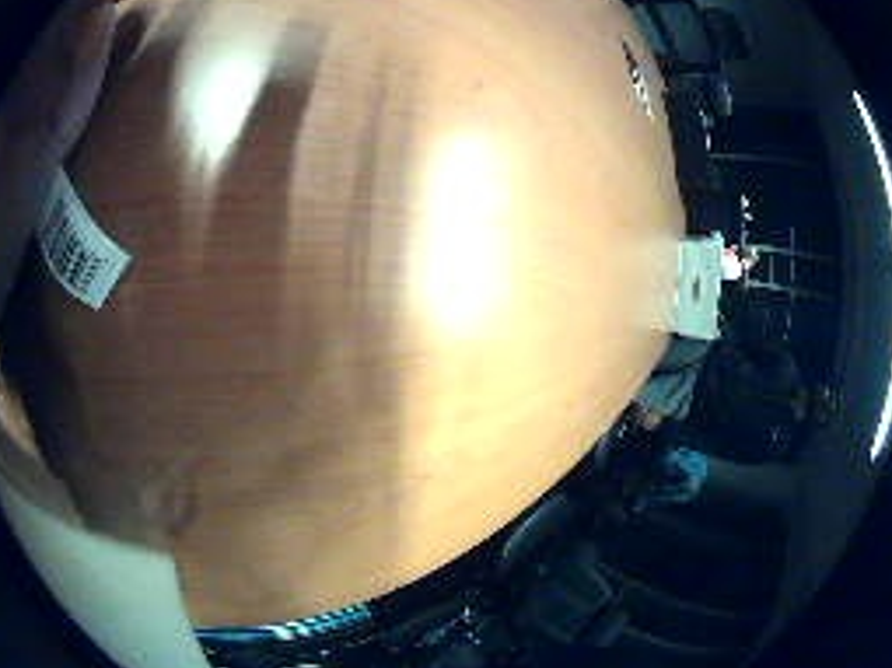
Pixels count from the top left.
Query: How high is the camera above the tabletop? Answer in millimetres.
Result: about 98 millimeters
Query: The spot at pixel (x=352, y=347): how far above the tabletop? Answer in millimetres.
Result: about 0 millimeters
